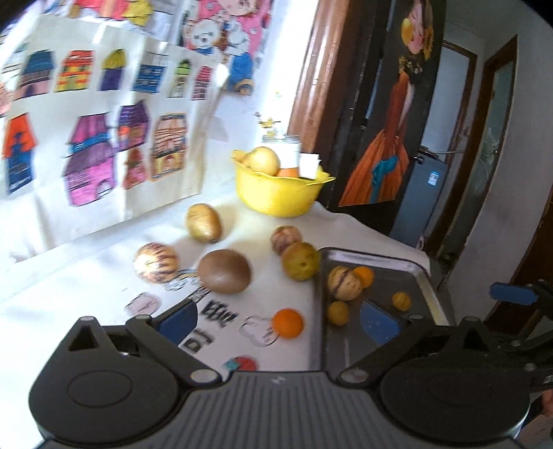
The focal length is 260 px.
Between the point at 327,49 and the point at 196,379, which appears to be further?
the point at 327,49

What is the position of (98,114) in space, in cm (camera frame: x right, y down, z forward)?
(-20.9, -14.4, 21.6)

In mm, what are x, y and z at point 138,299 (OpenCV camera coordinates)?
(-156, 67, 249)

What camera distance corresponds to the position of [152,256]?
255mm

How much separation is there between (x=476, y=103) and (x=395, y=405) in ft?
8.58

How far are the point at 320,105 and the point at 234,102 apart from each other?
204 millimetres

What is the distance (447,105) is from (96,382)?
2.60 m

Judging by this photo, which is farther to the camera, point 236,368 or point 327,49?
point 327,49

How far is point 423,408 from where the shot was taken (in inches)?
1.57

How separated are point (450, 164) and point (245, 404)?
99.26 inches

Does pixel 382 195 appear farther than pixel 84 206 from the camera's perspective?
Yes

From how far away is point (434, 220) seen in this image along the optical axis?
2.10 metres

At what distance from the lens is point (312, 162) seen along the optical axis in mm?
531

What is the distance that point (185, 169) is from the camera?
0.41 metres

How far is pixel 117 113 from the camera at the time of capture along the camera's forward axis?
240 mm

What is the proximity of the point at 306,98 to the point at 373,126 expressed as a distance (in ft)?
1.39

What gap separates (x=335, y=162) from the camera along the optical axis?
0.80 metres

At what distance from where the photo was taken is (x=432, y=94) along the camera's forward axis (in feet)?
3.56

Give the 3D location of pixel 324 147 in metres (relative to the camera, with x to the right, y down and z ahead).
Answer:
(0.127, -0.257, 0.678)

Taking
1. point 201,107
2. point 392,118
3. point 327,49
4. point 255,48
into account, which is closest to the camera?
point 201,107

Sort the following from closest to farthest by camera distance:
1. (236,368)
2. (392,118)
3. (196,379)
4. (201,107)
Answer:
(196,379)
(236,368)
(201,107)
(392,118)

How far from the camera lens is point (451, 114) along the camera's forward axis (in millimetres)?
1716

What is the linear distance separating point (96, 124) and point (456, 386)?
355 mm
